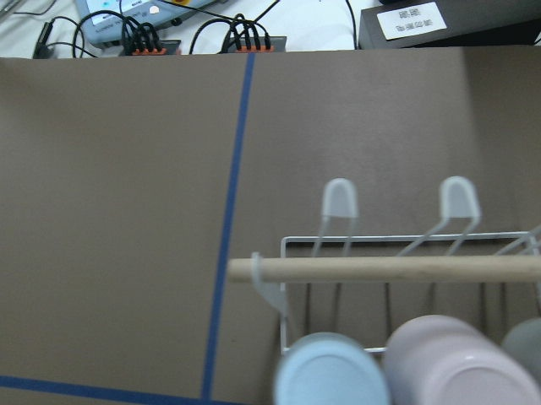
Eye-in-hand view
Estimate how far from the lens pixel x=505, y=331 is. I need it in cm. 33.7
Distance of pixel x=33, y=214 relative to pixel x=505, y=331? I need it in cm. 49.7
I want to know how far pixel x=33, y=214 is from the camera. I need it in cm. 44.7
Pixel x=374, y=77 and pixel x=394, y=294: which is further from the camera? pixel x=374, y=77
how far between pixel x=523, y=267 and pixel x=394, y=294
I need it in cm. 17.7
How far is pixel x=374, y=77 to pixel x=461, y=31? I need it in cm. 15.6
For this photo, is pixel x=523, y=267 or pixel x=461, y=31 closer to the camera? pixel x=523, y=267
